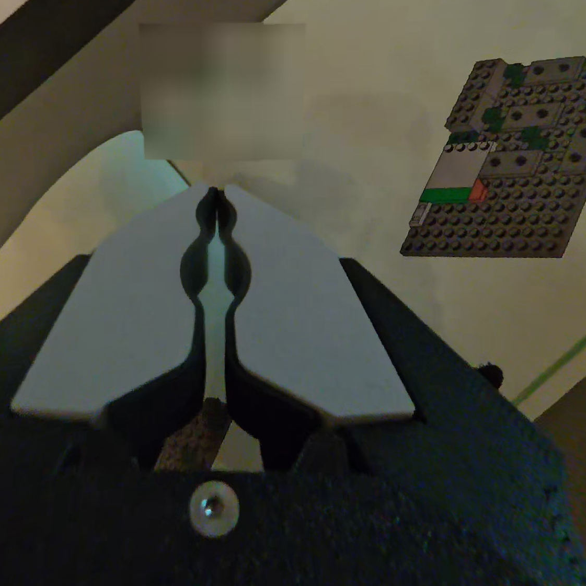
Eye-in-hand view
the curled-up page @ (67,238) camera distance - 6.6 inches.
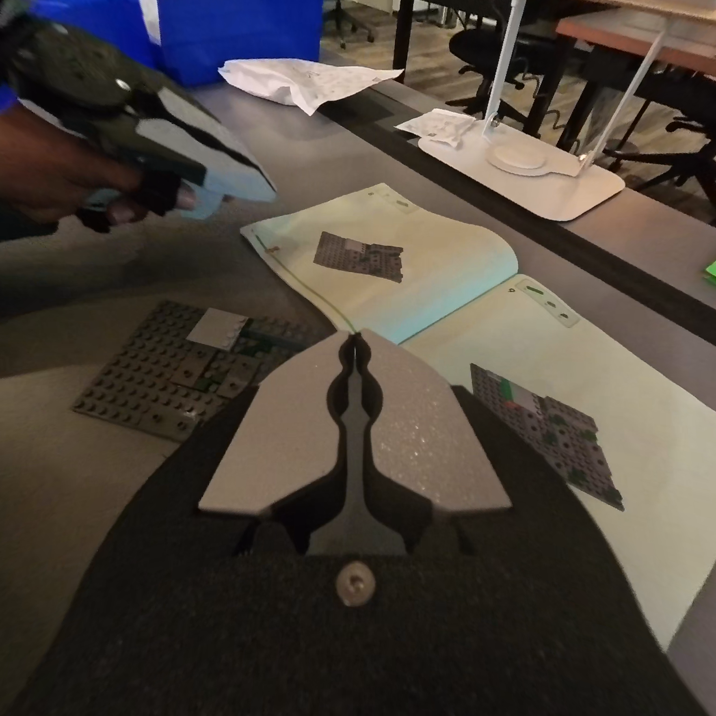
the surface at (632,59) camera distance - 43.7 inches.
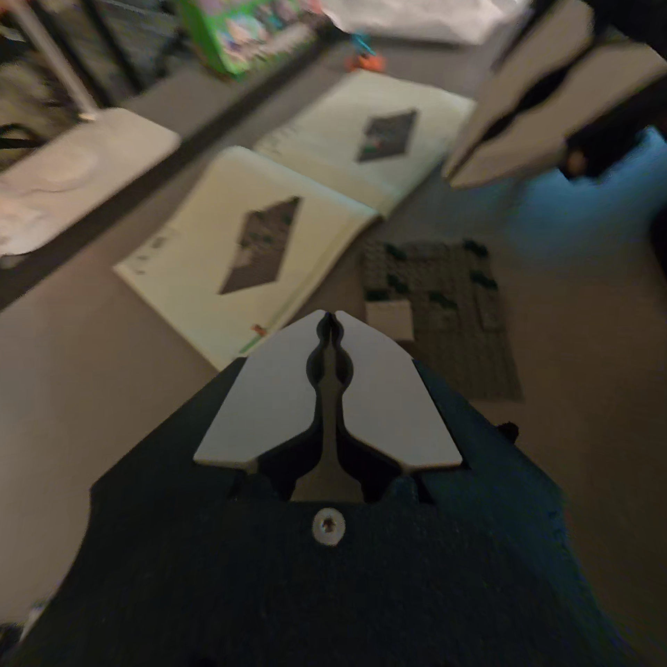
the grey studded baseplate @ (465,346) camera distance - 7.7 inches.
